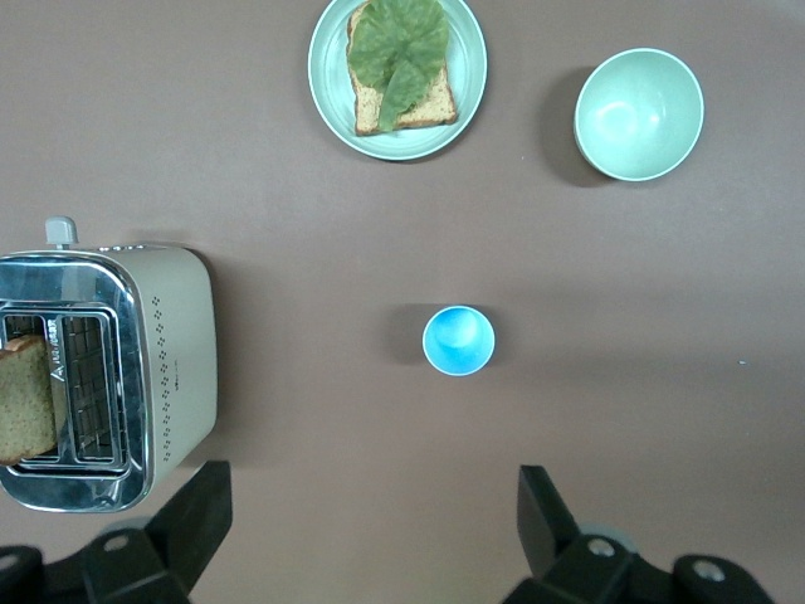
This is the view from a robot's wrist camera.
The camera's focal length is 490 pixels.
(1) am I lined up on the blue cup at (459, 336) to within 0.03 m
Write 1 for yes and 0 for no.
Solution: 0
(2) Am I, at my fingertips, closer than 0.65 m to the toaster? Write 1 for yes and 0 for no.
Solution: 1
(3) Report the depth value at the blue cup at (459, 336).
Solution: About 0.599 m from the camera.
